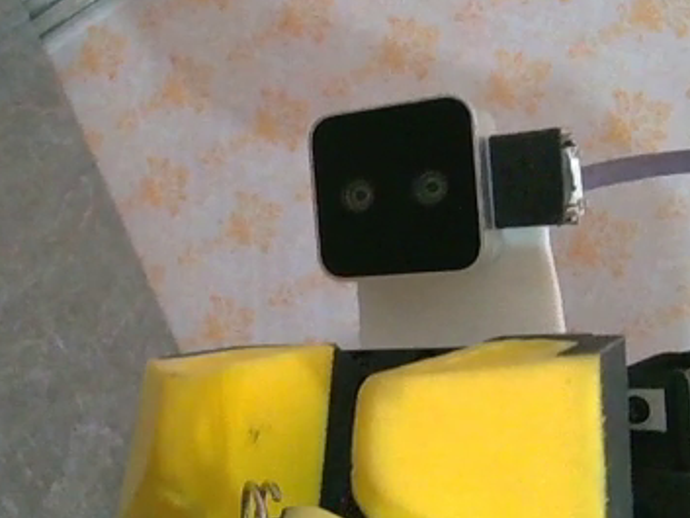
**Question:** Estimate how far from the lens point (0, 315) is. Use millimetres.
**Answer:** Estimated at 435 mm.

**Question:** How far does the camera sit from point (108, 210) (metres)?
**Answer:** About 0.636 m.

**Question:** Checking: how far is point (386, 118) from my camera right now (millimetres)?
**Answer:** 187 mm, roughly.

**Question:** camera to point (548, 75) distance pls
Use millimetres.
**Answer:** The depth is 633 mm.

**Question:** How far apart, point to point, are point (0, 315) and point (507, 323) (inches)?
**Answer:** Roughly 13.8 in.

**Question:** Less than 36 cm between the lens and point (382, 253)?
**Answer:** Yes

